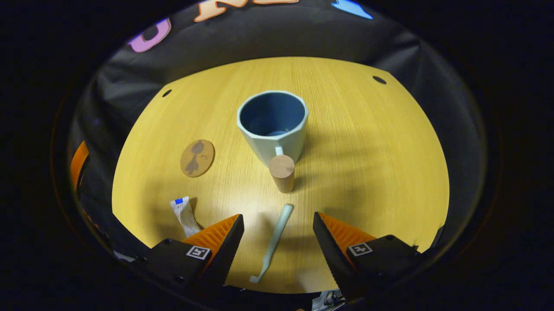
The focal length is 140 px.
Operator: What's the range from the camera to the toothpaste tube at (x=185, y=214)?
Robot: It's about 16 cm away.
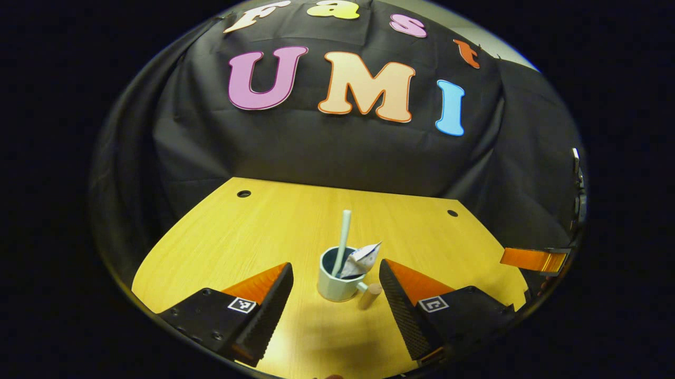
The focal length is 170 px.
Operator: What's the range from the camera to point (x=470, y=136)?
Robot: It's about 56 cm away.
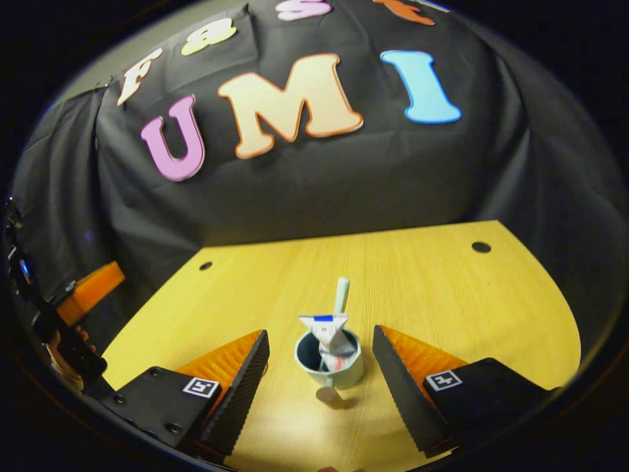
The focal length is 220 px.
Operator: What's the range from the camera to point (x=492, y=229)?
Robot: It's about 42 cm away.
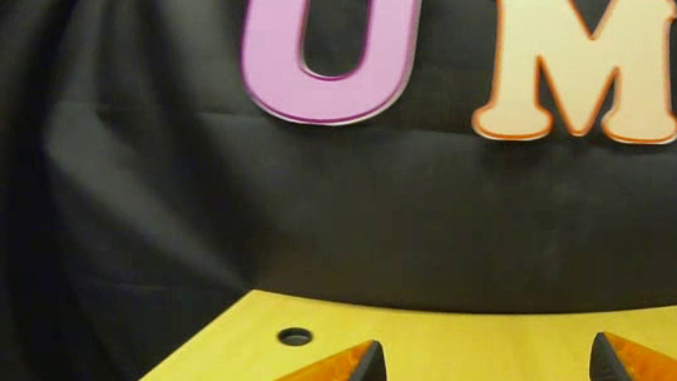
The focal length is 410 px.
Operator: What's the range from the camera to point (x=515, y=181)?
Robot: It's about 54 cm away.
